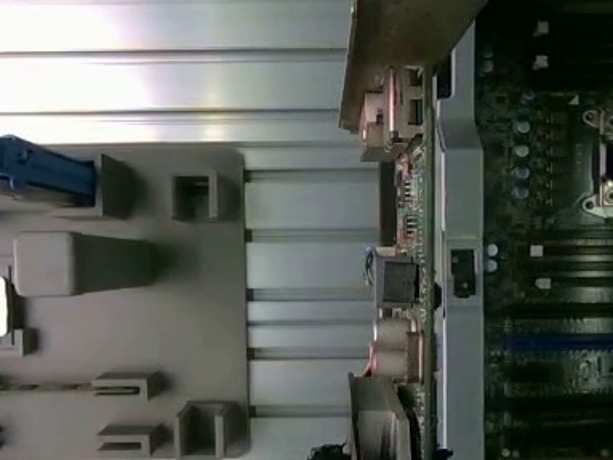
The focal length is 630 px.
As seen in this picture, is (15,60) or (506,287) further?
(15,60)

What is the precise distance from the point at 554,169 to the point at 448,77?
158 millimetres

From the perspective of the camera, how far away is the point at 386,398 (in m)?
0.135

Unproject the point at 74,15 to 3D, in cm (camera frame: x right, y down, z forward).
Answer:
(-15.3, -14.1, 44.1)

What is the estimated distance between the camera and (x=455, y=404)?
9.82 inches

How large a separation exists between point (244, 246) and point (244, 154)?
0.061 m

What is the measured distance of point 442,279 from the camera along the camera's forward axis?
25.4cm

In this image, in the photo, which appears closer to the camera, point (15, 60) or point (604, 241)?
point (604, 241)

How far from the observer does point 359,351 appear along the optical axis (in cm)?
41.9

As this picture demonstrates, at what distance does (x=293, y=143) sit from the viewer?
427 mm

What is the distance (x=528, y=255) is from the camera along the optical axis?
0.393 meters

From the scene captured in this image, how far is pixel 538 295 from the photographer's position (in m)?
0.393

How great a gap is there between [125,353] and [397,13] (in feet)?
1.183

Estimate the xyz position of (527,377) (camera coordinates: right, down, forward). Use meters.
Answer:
(0.143, 0.095, 0.393)

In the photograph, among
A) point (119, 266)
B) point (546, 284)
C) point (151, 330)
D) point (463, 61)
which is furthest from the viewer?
point (151, 330)

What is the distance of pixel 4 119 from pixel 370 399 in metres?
0.392

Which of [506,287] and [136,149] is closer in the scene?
[506,287]

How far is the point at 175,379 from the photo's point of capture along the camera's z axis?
42.1 centimetres

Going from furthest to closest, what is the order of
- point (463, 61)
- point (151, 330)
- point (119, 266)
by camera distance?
1. point (151, 330)
2. point (119, 266)
3. point (463, 61)

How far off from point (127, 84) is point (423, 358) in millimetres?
357

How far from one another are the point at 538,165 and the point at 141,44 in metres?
0.272

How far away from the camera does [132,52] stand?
0.437 m

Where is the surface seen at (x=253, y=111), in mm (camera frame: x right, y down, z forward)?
(-34, -78, 429)
